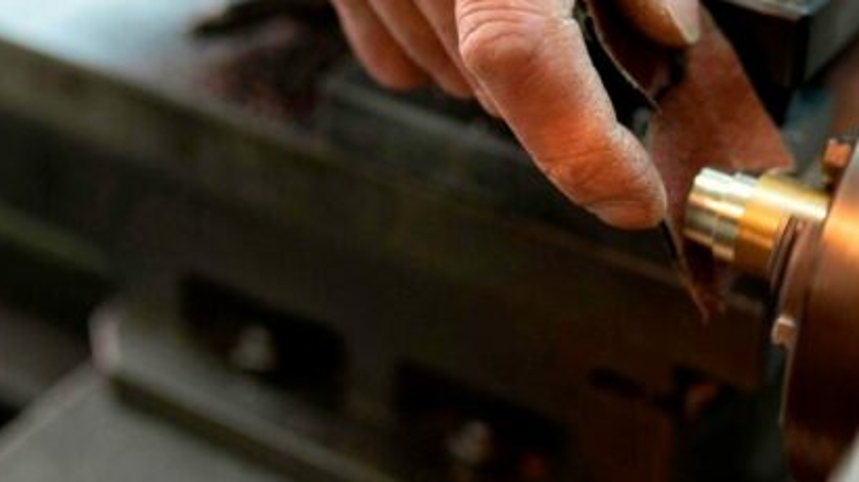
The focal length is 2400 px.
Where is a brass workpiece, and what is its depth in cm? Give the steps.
Location: (749, 214)
Edge pixels: (684, 223), (828, 204)
Size in pixels = √((828 - 684)² + (223 - 204)²) = 145 px
Physical size ≈ 3.2 cm
Depth = focal length × physical size / size in pixels = 2400 × 3.2 / 145 = 53.0 cm
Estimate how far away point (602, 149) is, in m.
0.52
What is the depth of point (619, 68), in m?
0.54
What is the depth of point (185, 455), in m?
0.68
